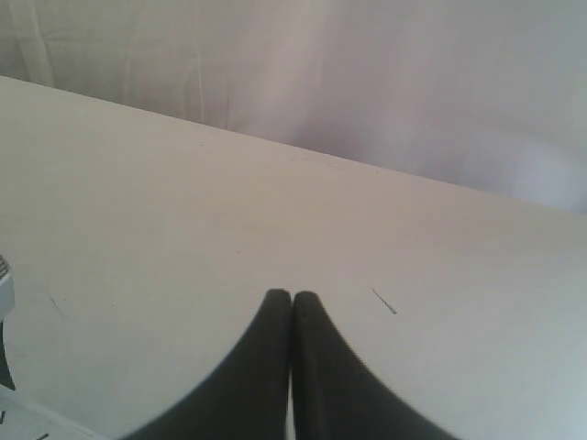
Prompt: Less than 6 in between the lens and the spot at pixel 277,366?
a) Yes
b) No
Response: a)

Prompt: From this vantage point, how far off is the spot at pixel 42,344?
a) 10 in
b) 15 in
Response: b)

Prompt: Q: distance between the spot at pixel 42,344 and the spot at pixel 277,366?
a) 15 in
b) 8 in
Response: a)

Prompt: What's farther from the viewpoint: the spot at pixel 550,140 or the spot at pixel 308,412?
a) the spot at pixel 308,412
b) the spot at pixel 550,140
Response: b)

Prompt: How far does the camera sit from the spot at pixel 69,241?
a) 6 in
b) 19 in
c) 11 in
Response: b)

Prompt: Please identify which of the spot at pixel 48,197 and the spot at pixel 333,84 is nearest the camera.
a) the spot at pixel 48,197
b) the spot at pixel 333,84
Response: a)

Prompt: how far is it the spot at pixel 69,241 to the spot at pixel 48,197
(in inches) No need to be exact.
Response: 4 in

